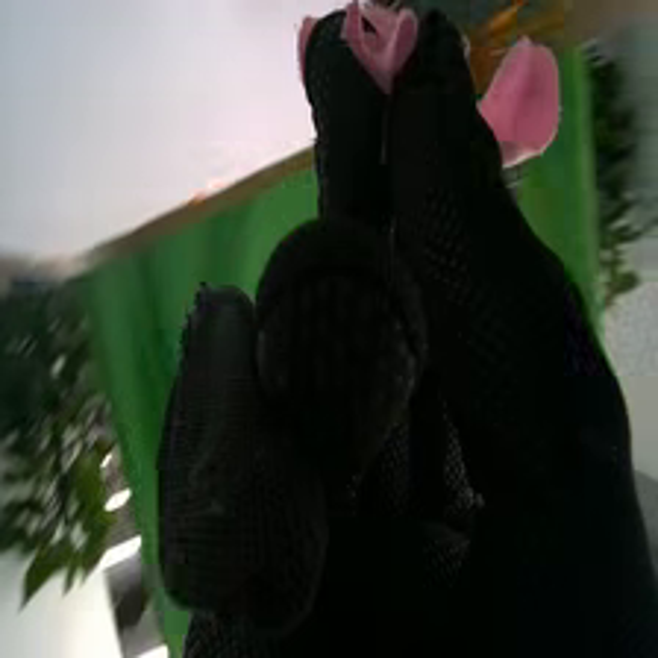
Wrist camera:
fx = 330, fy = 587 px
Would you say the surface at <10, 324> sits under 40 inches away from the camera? No
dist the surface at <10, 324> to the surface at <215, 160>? ~106.8 inches
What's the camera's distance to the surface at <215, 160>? ~10.7 inches
